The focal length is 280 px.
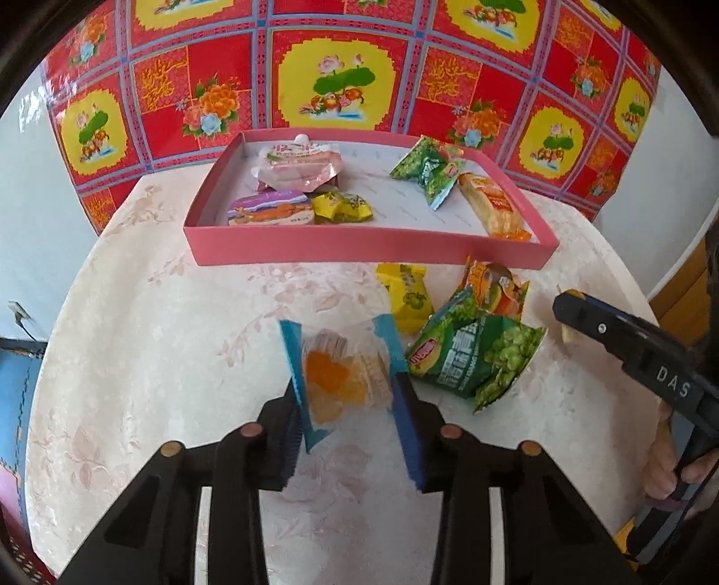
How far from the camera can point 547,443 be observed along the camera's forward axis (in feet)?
0.376

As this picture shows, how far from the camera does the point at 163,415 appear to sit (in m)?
0.105

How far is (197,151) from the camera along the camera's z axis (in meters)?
0.235

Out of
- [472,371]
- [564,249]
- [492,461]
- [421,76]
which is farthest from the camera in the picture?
[564,249]

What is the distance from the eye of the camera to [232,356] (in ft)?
0.424

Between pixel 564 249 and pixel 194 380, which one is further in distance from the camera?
pixel 564 249

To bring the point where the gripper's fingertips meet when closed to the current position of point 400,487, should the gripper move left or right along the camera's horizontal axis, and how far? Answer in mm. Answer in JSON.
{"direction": "right", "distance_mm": 23}

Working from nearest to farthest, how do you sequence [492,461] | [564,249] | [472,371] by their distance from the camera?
[492,461]
[472,371]
[564,249]

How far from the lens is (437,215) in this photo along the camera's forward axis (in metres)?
0.217

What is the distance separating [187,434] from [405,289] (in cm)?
13.2

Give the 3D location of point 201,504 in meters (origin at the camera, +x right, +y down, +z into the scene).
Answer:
(-0.065, 0.087, 0.085)

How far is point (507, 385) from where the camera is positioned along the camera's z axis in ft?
0.373

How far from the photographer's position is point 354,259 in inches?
6.79

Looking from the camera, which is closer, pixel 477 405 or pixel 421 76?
pixel 477 405

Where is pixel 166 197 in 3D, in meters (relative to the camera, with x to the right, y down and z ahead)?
(-0.171, -0.102, 0.202)

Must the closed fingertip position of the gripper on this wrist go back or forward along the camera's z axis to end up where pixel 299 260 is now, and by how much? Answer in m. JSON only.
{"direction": "forward", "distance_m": 0.037}

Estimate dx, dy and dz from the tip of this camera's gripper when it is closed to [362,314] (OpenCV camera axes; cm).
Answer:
(0.8, -3.0, 2.2)

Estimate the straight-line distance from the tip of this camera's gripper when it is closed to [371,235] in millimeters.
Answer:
80

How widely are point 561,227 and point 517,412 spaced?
264 mm

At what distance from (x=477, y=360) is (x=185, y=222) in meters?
0.174

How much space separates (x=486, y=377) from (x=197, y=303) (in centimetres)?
16.1

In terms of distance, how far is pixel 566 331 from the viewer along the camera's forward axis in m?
0.131

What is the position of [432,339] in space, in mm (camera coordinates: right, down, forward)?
(40, 15, 125)

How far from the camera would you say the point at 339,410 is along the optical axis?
116 mm

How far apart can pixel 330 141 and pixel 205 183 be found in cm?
14.8

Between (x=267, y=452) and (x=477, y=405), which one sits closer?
(x=267, y=452)

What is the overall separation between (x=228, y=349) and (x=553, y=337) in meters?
0.213
